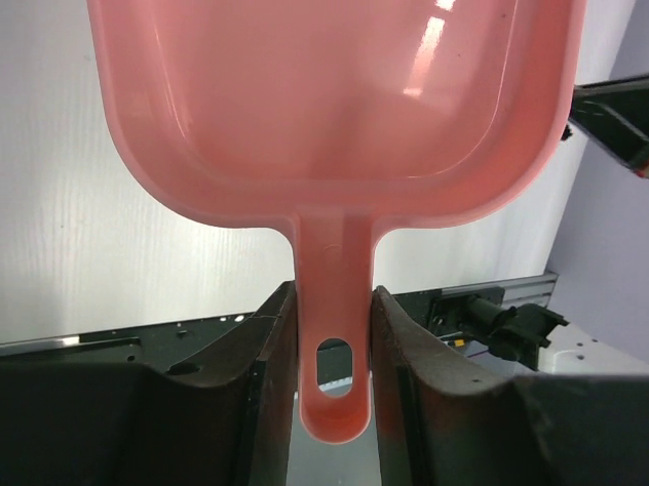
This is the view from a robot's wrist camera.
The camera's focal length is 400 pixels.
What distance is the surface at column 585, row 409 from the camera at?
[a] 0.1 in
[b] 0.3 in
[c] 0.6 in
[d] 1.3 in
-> [d]
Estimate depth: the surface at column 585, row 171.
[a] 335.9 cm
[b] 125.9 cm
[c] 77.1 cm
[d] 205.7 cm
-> [c]
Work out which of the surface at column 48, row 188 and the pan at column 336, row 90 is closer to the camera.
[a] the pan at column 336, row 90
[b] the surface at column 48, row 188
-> [a]
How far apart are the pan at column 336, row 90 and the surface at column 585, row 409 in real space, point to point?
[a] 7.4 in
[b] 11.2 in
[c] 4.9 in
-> [c]
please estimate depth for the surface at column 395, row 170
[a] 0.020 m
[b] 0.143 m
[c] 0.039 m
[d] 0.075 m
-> [b]
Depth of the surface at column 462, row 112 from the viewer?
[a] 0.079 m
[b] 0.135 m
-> [b]
